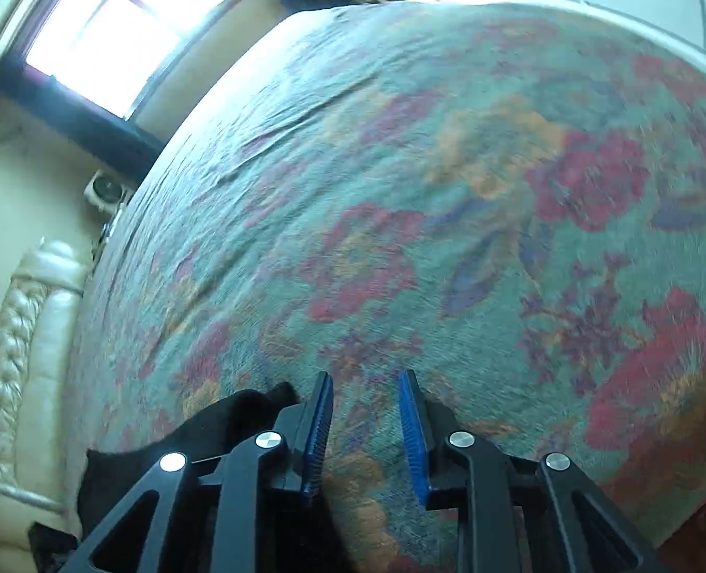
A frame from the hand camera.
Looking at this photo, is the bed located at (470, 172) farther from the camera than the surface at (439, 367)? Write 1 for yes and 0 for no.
1

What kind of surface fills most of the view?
A fabric-covered surface with a floral pattern, like a bed, fills most of the view.

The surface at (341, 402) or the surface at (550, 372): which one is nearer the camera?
the surface at (550, 372)

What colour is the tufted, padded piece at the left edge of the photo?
Cream

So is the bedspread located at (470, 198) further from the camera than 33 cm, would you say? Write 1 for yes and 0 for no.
0

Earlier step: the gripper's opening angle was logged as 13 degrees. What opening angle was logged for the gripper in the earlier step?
13 degrees

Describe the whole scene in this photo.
A dark two-fingered gripper reaches in from the bottom over a green cloth printed with red, orange and purple flowers. A black item lies behind the gripper's left side, and a cream padded panel stands at the left edge. The view is tilted, with a bright window at the top left.

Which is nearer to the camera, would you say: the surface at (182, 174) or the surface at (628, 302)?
the surface at (628, 302)

